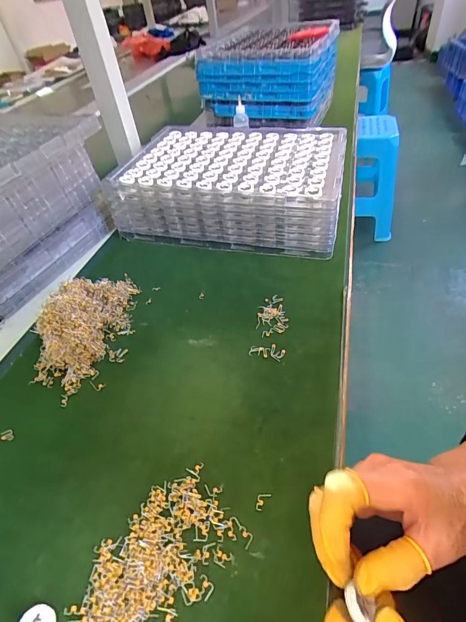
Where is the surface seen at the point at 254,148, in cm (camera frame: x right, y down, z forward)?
(3.7, -27.6, 58.4)

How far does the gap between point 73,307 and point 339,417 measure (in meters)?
0.318

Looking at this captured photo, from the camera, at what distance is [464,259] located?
5.010ft

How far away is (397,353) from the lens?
1224 mm

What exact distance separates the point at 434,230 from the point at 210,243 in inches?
60.72

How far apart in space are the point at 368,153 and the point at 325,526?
5.287 feet

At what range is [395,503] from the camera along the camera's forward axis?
206 mm

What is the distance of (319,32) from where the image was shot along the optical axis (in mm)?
795

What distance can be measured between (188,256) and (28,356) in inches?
10.10

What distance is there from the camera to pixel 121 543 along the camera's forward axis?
271mm

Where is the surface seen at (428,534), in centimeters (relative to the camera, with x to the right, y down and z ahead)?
(11.9, 13.6, 20.9)

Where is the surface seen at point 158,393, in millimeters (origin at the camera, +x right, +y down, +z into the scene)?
(-79, 87, 364)

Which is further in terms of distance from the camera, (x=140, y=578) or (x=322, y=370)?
(x=322, y=370)

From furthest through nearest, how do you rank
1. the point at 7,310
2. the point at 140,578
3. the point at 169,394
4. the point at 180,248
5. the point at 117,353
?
1. the point at 180,248
2. the point at 7,310
3. the point at 117,353
4. the point at 169,394
5. the point at 140,578

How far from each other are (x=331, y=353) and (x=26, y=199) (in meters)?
0.435

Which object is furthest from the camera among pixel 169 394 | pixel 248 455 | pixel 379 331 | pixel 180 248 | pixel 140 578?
pixel 379 331

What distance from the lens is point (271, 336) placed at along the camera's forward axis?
0.409 metres

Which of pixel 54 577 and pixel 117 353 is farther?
pixel 117 353

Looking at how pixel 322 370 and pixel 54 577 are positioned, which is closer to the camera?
pixel 54 577

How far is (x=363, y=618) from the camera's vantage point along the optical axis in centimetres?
20.0

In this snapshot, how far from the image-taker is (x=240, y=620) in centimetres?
23.6

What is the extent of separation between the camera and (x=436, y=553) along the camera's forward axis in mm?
205

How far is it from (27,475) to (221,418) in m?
0.184
